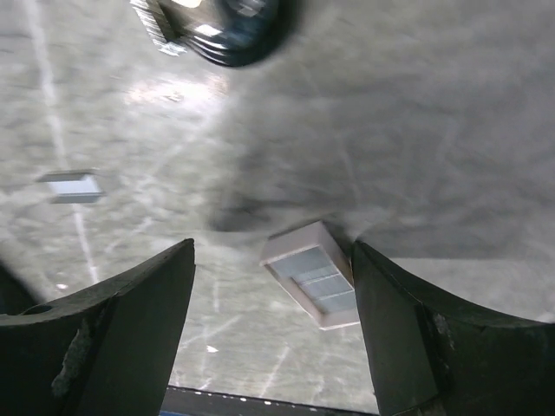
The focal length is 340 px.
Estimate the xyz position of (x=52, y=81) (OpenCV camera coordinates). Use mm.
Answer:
(-85, -46, 125)

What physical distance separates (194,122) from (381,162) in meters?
0.069

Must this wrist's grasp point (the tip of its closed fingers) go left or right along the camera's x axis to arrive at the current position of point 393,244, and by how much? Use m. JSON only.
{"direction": "right", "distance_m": 0.052}

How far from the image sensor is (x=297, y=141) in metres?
0.122

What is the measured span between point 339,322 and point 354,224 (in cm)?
6.1

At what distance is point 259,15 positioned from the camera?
3.44 inches

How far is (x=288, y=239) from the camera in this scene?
150 mm

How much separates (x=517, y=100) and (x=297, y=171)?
7.3cm

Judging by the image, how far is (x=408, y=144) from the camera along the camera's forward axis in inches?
4.54

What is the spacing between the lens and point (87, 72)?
12.0 centimetres

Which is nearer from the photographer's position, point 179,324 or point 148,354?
point 148,354

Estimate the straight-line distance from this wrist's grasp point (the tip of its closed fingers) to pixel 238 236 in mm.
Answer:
19

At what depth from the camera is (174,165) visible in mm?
139

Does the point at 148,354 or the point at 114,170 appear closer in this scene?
the point at 148,354

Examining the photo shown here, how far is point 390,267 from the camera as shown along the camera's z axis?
10.8 cm

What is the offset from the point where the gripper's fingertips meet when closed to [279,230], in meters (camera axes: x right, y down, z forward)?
(0.003, -0.008, 0.003)

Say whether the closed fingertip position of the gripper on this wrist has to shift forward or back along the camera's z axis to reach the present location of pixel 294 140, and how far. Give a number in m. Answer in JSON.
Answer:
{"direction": "back", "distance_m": 0.027}

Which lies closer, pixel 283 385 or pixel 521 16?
pixel 521 16

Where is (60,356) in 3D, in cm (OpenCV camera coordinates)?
(-4.1, 2.7, 6.1)

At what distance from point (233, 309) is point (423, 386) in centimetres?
14.4

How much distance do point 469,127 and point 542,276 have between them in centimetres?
8.1

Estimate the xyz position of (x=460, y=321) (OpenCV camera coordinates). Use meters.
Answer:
(0.032, 0.021, 0.062)

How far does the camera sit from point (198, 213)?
0.507 feet

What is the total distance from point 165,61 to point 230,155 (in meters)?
0.039

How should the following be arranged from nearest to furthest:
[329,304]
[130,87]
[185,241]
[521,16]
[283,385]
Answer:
[521,16]
[130,87]
[185,241]
[329,304]
[283,385]

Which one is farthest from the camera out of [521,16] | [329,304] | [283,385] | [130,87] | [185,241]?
[283,385]

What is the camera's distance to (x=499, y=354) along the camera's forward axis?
0.048 meters
